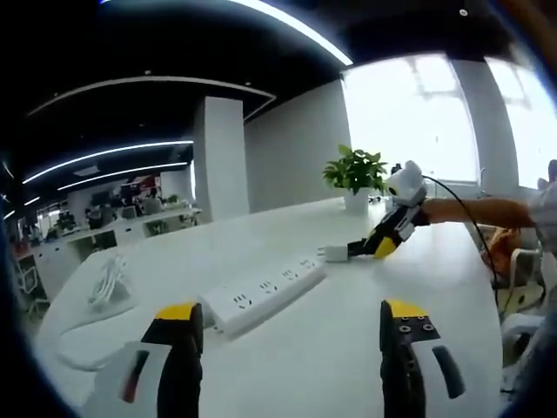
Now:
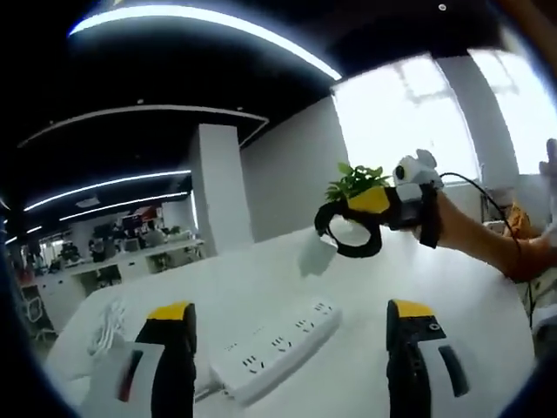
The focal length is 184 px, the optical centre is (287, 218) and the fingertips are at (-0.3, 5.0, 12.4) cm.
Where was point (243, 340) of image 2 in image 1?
[233, 283]
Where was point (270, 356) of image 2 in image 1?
[258, 296]
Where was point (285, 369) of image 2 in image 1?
[272, 308]
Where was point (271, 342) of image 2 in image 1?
[260, 285]
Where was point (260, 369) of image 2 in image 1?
[248, 306]
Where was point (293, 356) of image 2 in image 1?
[280, 298]
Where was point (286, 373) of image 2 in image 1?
[273, 311]
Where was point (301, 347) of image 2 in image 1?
[287, 292]
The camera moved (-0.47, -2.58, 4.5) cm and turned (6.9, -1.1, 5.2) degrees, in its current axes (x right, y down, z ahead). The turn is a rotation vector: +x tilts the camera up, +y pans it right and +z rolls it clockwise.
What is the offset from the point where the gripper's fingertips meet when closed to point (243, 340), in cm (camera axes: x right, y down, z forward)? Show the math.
Same point in image 1: (233, 283)
Lens distortion: too large to triangulate
Estimated depth ≈ 19.3 cm
Right of the camera ≈ -5.6 cm
Down from the camera ≈ 15.5 cm
From the fingertips = (right, down, depth) - fingertips = (-5.6, 15.5, 19.3) - (-0.3, 5.0, 12.4) = (-5.3, 10.5, 6.9) cm
Between the fingers? no
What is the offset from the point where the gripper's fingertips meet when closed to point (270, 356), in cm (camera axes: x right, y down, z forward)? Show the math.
Same point in image 1: (258, 296)
Lens distortion: too large to triangulate
Estimated depth ≈ 16.5 cm
Right of the camera ≈ -1.9 cm
Down from the camera ≈ 15.6 cm
From the fingertips = (right, down, depth) - fingertips = (-1.9, 15.6, 16.5) - (-0.3, 5.0, 12.4) = (-1.6, 10.6, 4.1) cm
Between the fingers? no
